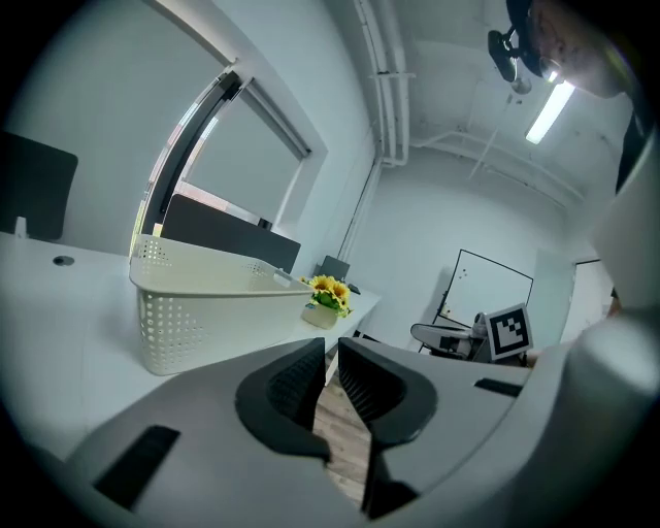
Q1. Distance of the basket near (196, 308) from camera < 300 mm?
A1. Yes

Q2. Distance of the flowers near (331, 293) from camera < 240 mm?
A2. No

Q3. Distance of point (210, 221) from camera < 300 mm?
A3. No

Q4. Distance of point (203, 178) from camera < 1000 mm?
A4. Yes

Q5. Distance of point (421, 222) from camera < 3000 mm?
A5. Yes

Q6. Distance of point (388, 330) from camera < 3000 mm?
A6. Yes

